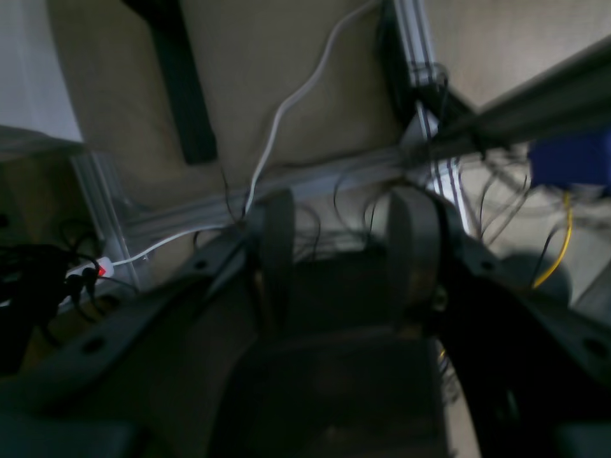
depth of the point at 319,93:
76.5 centimetres
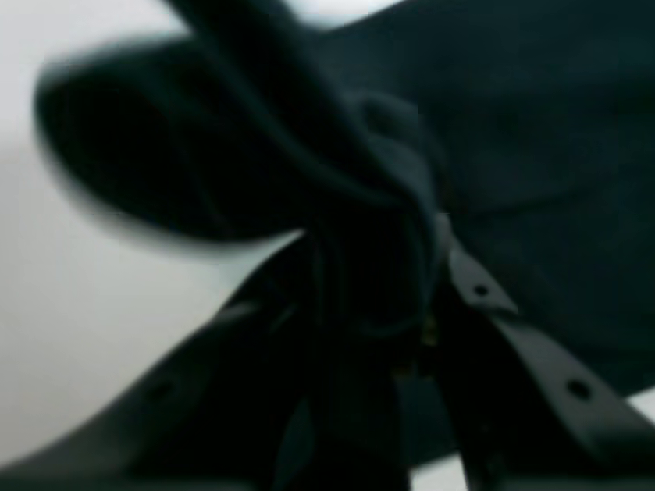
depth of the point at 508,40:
16.0 centimetres
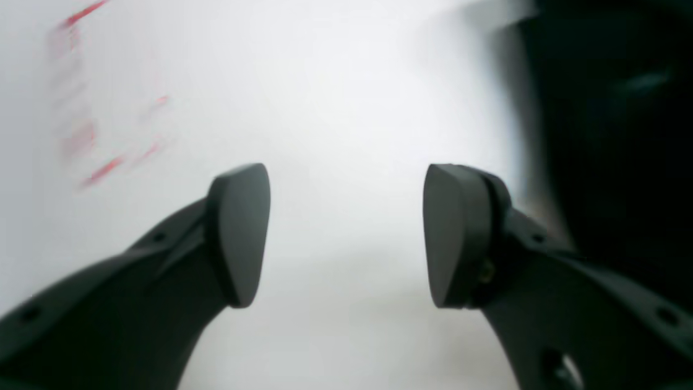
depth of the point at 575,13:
21.1 centimetres
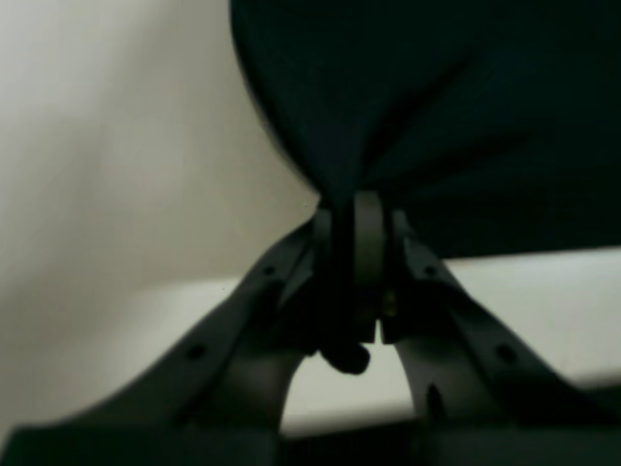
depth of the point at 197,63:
19.8 centimetres
